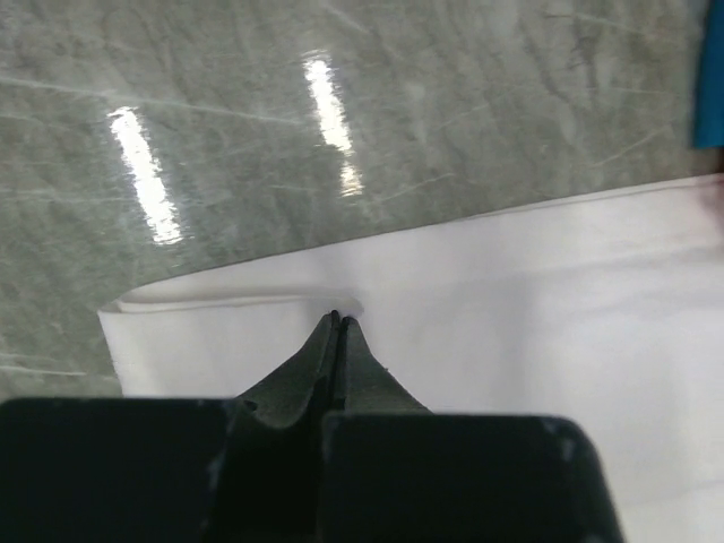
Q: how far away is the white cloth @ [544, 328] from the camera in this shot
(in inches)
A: 7.6
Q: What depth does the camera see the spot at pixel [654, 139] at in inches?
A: 7.2
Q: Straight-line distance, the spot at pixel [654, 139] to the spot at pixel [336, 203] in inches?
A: 5.3
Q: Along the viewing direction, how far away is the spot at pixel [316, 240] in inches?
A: 6.8
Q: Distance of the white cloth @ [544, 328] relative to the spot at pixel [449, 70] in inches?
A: 4.5
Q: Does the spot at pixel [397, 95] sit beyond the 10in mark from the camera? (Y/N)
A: N
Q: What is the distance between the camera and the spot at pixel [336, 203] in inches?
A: 6.8
